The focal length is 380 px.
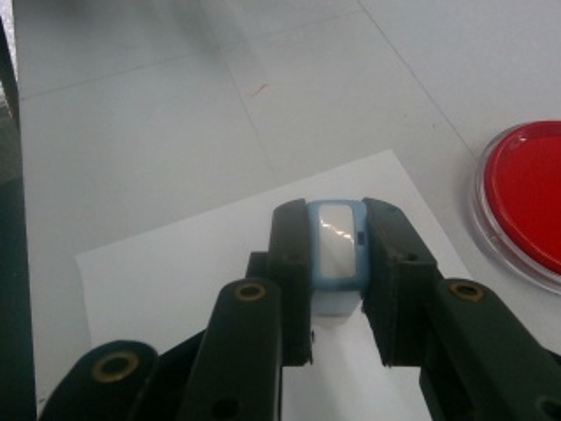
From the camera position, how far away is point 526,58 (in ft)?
0.67

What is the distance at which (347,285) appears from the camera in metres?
0.09

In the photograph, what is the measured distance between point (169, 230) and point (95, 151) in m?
0.06

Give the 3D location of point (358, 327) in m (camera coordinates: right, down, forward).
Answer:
(0.029, 0.044, 0.141)

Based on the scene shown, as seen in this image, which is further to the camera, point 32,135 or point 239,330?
point 32,135

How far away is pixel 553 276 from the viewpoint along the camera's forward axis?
0.445ft

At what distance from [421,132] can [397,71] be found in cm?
4.3

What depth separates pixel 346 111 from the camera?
0.19 meters

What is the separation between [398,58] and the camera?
0.21 meters

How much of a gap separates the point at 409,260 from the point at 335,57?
16.7 cm

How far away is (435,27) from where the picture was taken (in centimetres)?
21.9

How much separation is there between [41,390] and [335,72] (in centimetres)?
19.0

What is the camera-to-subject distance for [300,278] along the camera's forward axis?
0.248 feet

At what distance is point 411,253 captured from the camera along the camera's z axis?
0.248ft

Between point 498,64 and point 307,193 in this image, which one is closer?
point 307,193

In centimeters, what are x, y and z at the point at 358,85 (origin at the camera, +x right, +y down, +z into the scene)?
(4.2, -6.6, 19.9)

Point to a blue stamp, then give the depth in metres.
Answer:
[335, 244], 0.090 metres
